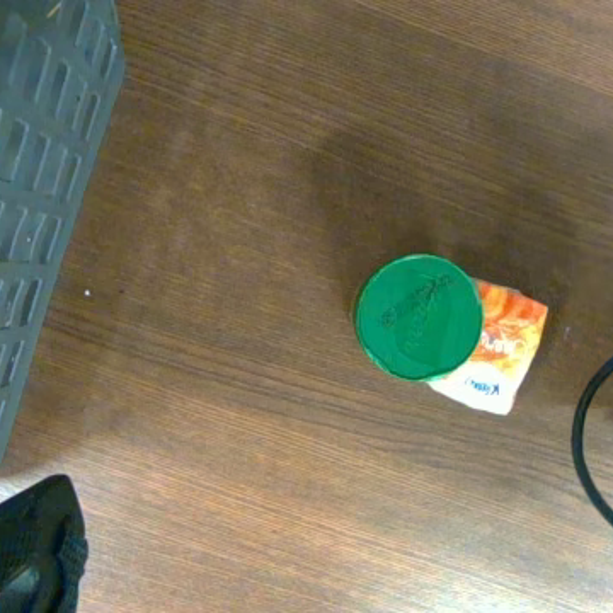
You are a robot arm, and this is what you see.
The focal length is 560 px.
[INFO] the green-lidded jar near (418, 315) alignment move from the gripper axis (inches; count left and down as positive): (-1.2, 2.2)
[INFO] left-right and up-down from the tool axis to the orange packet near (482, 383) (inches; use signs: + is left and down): (-3.0, 4.7)
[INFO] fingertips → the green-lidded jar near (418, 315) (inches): 7.7
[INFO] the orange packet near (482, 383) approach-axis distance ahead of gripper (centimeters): 21.4
